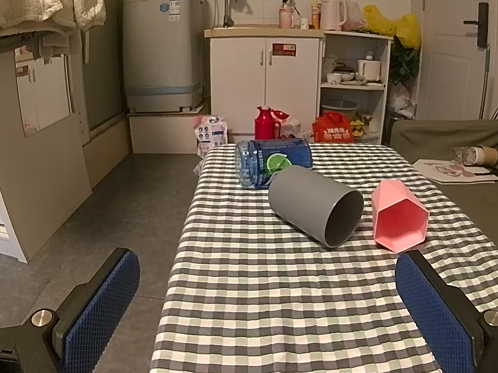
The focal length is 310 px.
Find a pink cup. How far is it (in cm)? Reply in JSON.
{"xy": [400, 217], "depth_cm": 34.1}
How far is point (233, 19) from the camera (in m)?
2.188
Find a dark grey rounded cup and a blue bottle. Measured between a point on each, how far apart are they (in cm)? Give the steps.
Dark grey rounded cup: pixel (321, 206), depth ≈ 32.8 cm
Blue bottle: pixel (259, 160), depth ≈ 45.5 cm
Gap across the image ≈ 8.5 cm
Depth gap = 45.5 − 32.8 = 12.7 cm
Total distance = √(gap across the image² + depth gap²) = √(8.5² + 12.7²) = 15.3 cm
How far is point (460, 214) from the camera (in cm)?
39.7
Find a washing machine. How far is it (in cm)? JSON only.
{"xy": [163, 31], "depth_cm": 173.3}
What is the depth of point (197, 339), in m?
0.226
